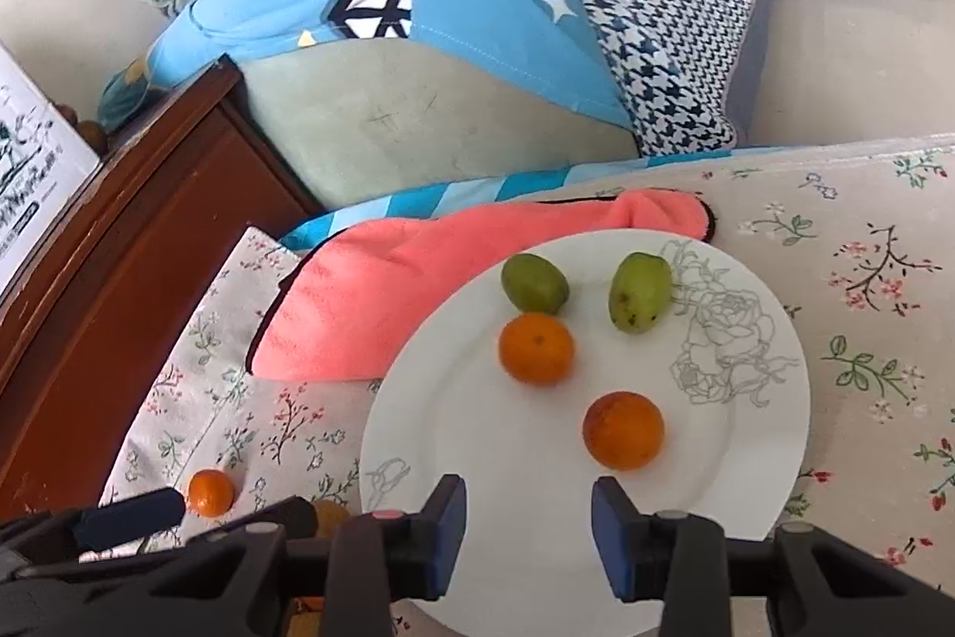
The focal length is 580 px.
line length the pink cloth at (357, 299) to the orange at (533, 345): 14.2cm.
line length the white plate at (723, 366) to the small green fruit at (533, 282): 10.0cm.
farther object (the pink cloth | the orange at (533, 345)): The pink cloth.
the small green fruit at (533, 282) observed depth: 28.0cm.
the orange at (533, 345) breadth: 3.5cm.
